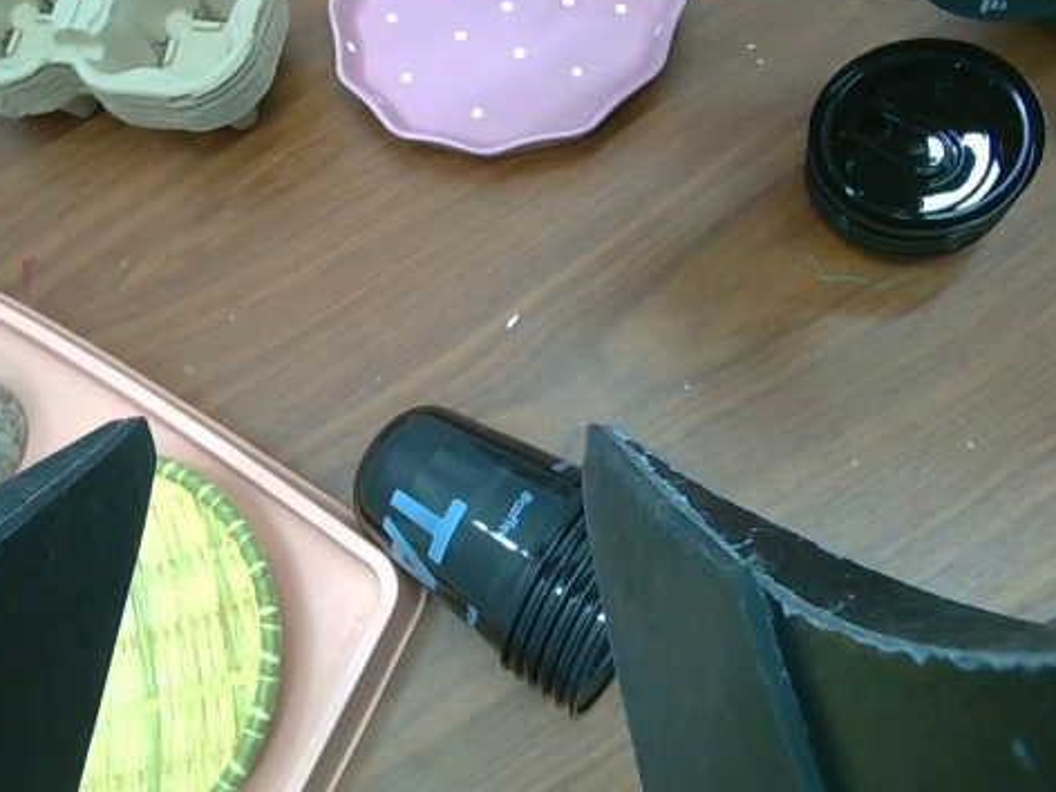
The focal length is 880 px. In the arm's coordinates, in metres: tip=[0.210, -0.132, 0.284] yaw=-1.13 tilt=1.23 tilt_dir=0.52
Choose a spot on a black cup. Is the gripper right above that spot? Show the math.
Black cup: pixel (477, 542)
Where the gripper would land: (501, 553)
Error right in the picture ≈ -0.009 m
Error up in the picture ≈ 0.004 m
Picture right, in the arm's axes = (cos(yaw), sin(yaw)) = (cos(-1.13), sin(-1.13)) = (0.427, -0.904)
Picture up, in the arm's axes = (-sin(yaw), cos(yaw)) = (0.904, 0.427)
Move = error right · picture right + error up · picture up = -0.009 · (0.427, -0.904) + 0.004 · (0.904, 0.427) = (0.000, 0.010) m
New position = tip + move = (0.210, -0.132) + (0.000, 0.010) = (0.210, -0.122) m
Length of the move = √(0.000² + 0.010²) = 0.010 m
Lined up (within 0.02 m)? 0.010 < 0.02, so yes
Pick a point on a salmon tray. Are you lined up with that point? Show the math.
Salmon tray: pixel (66, 341)
Where the gripper would land: (501, 553)
Error right in the picture ≈ -0.223 m
Error up in the picture ≈ 0.114 m
Picture right, in the arm's axes = (cos(yaw), sin(yaw)) = (cos(-1.13), sin(-1.13)) = (0.427, -0.904)
Picture up, in the arm's axes = (-sin(yaw), cos(yaw)) = (0.904, 0.427)
Move = error right · picture right + error up · picture up = -0.223 · (0.427, -0.904) + 0.114 · (0.904, 0.427) = (0.008, 0.250) m
New position = tip + move = (0.210, -0.132) + (0.008, 0.250) = (0.218, 0.118) m
Length of the move = √(0.008² + 0.250²) = 0.250 m
Lined up (within 0.02 m)? 0.250 ≥ 0.02, so no
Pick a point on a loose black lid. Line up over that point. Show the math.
Loose black lid: pixel (925, 146)
Where the gripper would land: (501, 553)
Error right in the picture ≈ 0.190 m
Error up in the picture ≈ 0.168 m
Picture right, in the arm's axes = (cos(yaw), sin(yaw)) = (cos(-1.13), sin(-1.13)) = (0.427, -0.904)
Picture up, in the arm's axes = (-sin(yaw), cos(yaw)) = (0.904, 0.427)
Move = error right · picture right + error up · picture up = 0.190 · (0.427, -0.904) + 0.168 · (0.904, 0.427) = (0.233, -0.100) m
New position = tip + move = (0.210, -0.132) + (0.233, -0.100) = (0.443, -0.232) m
Length of the move = √(0.233² + (-0.100)²) = 0.254 m
Lined up before moving (within 0.02 m)? 0.254 ≥ 0.02, so no
